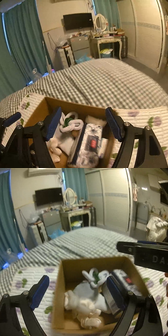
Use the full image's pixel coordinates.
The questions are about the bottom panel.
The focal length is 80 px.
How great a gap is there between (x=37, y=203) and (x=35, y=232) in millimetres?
745

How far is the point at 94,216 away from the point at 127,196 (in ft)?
4.022

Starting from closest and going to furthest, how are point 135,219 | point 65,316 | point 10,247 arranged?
point 65,316, point 10,247, point 135,219

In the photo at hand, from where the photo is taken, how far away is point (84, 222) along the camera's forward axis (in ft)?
7.934

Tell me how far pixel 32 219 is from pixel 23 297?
1705mm

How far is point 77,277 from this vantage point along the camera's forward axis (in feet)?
0.828

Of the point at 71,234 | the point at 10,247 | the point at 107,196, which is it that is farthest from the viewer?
the point at 107,196

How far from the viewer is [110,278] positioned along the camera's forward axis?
0.323ft

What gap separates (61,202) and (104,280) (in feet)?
7.353

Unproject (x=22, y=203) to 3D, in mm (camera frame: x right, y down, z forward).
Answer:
(-1327, -1122, 1138)

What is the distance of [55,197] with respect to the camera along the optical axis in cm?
158.7

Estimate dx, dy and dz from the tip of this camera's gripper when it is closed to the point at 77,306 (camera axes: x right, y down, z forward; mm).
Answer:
(-1, 93, 31)

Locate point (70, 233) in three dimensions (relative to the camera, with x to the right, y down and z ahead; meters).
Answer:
(-0.102, -0.138, 0.583)

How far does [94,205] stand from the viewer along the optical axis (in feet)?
7.543

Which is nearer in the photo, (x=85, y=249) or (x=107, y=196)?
(x=85, y=249)

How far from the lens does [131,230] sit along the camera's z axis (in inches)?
80.36

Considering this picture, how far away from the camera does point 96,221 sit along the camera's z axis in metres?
2.448

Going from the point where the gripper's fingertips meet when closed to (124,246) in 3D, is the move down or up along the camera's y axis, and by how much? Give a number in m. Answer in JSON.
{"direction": "up", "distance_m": 0.049}

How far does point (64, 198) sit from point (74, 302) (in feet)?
7.528

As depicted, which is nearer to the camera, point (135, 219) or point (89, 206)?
point (89, 206)

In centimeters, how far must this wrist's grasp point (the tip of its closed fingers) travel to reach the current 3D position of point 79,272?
11.7

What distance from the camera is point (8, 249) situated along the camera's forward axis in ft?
3.224

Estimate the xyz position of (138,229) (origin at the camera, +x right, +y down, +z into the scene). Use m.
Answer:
(2.123, -0.868, 2.468)

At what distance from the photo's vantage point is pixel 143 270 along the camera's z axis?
0.290 m

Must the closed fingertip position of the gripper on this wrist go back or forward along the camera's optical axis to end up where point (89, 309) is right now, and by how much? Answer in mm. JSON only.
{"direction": "forward", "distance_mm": 22}

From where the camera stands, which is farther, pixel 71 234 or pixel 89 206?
pixel 89 206

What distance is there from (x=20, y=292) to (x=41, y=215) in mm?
1606
